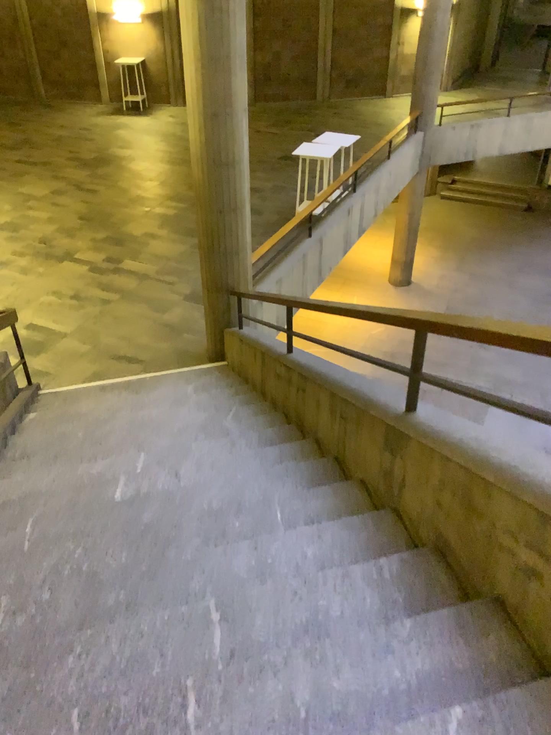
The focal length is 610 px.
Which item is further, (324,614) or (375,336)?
(375,336)

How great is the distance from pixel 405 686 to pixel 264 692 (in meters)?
0.37

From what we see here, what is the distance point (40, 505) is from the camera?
3072mm

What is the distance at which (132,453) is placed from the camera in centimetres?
375

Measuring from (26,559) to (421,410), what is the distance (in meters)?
1.73

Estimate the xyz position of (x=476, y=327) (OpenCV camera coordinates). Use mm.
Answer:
(598, -95, 1796)

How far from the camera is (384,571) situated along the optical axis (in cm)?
210

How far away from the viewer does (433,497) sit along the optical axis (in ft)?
6.99

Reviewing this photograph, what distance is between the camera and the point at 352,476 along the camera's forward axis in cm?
294

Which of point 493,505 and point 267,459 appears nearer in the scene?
point 493,505

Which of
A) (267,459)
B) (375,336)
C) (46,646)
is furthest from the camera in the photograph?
(267,459)

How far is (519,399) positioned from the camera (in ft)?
6.08

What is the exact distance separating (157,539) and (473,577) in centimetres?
128

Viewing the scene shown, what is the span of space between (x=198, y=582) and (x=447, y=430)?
1.05m

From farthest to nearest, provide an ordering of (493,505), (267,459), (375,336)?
(267,459), (375,336), (493,505)

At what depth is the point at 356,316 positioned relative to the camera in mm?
2592

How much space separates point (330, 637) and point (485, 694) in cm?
45

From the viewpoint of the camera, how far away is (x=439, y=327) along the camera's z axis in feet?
6.60

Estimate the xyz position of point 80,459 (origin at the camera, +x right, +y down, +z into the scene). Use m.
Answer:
(-1.20, 0.62, 3.76)

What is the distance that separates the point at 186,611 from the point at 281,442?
1.73 m

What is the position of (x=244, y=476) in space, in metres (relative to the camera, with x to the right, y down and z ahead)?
(-0.16, 0.61, 3.15)

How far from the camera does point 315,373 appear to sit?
340 centimetres
